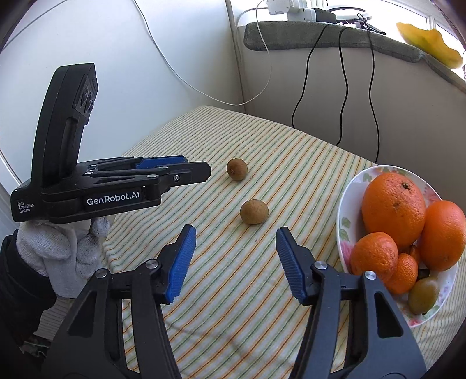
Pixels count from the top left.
Input: in the frame, does the green-brown fruit at (254, 211) sit left or right of the floral bowl at (350, 225)?
Output: left
Input: Is the measured width of the green-brown fruit at (254, 211) below 6 cm? Yes or no?
Output: yes
